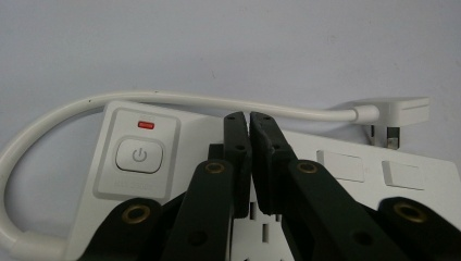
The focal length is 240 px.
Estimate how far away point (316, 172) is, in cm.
7.0
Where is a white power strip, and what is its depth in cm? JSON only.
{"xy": [379, 173], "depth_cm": 13.1}
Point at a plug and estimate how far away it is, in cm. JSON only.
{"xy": [403, 111], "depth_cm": 14.1}
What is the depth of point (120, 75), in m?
0.135
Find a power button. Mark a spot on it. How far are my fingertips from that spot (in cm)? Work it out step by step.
Where the fingertips would meet: at (250, 146), depth ≈ 11.4 cm
Power button: at (139, 153), depth ≈ 9.8 cm
Forward = object depth - fingertip depth = 9.8 - 11.4 = -1.6 cm
Right of the fingertips ≈ -4.7 cm
Down from the fingertips ≈ 0.2 cm
Straight-line distance = sqrt(forward^2 + right^2 + down^2) = sqrt((-1.6)^2 + (-4.7)^2 + 0.2^2) = 5.0 cm
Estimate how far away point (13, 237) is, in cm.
9.1
